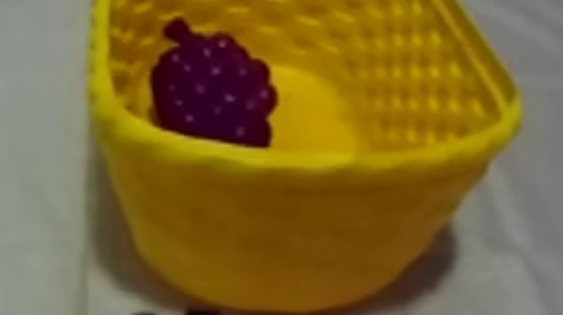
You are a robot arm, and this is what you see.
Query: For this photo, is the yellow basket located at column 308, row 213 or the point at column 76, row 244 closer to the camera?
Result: The yellow basket located at column 308, row 213
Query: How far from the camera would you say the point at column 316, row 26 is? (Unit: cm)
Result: 46.5 centimetres
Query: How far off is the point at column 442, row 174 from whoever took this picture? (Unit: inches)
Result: 11.1 inches
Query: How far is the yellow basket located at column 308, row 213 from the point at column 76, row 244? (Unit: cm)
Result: 12.8 centimetres
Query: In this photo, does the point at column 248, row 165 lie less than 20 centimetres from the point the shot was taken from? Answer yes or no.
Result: No
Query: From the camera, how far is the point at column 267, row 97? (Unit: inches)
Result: 15.2 inches
